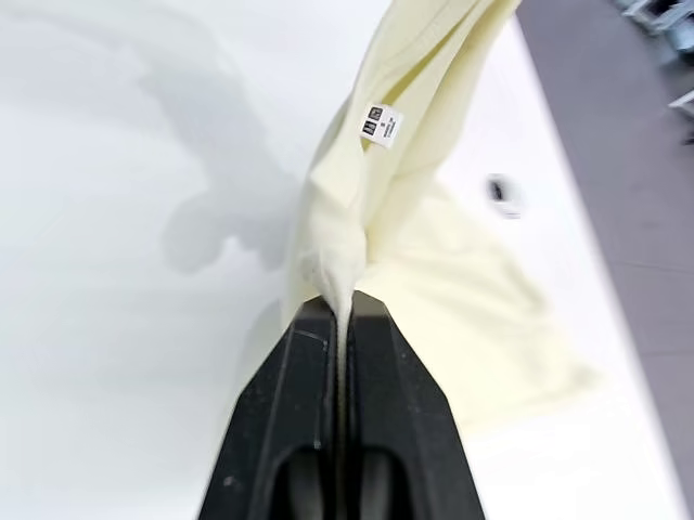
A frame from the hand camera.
| lens-to-small label at [380, 124] distance | 13 cm |
| d(the point at [570, 377], the small label at [380, 124]) | 34 cm |
| the point at [570, 377] camera range | 33 cm |
| the point at [323, 270] camera range | 8 cm |
| distance the point at [261, 269] to the point at [156, 68] | 18 cm |
